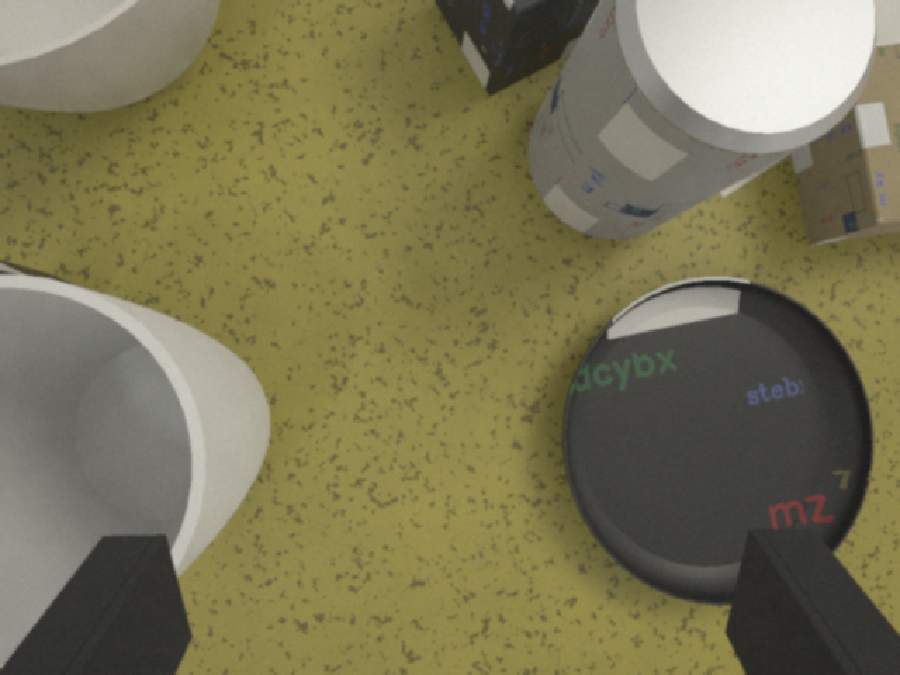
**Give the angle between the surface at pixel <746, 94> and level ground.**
roughly 0°

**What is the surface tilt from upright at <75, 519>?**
roughly 6°

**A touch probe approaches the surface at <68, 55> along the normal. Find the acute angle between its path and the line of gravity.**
roughly 83°

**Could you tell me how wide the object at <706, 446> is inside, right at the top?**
roughly 13.3 centimeters

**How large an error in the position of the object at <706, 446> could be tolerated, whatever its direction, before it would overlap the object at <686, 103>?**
roughly 2.4 centimeters

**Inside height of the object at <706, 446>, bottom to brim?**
roughly 1.3 centimeters

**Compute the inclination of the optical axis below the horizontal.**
roughly 84°

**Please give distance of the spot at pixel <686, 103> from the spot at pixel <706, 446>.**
roughly 15.9 centimeters

